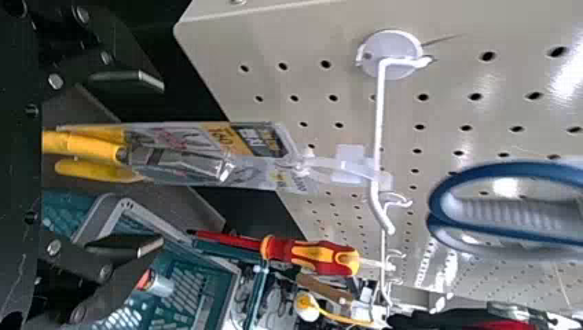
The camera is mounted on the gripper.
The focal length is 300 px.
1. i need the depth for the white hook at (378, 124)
0.145 m
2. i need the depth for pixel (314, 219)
0.412 m
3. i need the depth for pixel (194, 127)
0.133 m
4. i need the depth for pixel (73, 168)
0.218 m
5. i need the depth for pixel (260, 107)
0.238 m
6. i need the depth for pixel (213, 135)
0.136 m
